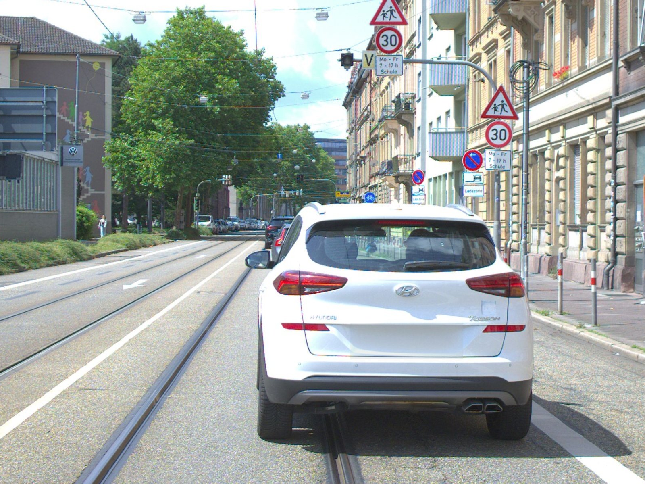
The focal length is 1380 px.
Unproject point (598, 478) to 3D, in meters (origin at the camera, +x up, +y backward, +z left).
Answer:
(-1.44, -8.48, -1.69)

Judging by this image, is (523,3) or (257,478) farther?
(523,3)

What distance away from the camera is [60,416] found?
10.6 m

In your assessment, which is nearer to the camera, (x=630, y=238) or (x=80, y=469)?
(x=80, y=469)

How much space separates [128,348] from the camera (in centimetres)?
1613

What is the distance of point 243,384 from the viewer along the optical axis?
13.0 metres

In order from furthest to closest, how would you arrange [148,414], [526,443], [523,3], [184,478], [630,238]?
[523,3], [630,238], [148,414], [526,443], [184,478]

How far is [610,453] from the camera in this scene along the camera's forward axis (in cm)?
940

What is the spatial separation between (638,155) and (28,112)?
3489cm

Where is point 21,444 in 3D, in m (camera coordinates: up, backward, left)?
(-1.36, -9.32, 2.03)

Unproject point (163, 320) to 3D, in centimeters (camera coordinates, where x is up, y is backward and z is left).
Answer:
(-116, -2050, 236)

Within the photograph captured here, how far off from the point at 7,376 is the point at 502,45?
118 feet

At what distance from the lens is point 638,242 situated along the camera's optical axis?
28.6m

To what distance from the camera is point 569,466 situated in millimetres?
8848

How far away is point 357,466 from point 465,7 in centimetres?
4619

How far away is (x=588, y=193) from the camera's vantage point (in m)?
34.7

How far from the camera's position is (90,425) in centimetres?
1022

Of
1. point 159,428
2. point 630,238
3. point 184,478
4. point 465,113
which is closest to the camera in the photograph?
point 184,478

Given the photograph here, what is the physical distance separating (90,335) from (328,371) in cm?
998

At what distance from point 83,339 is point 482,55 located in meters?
37.6

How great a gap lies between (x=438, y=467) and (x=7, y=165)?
5100cm

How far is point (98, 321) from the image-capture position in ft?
66.7

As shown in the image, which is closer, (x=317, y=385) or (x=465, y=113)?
(x=317, y=385)
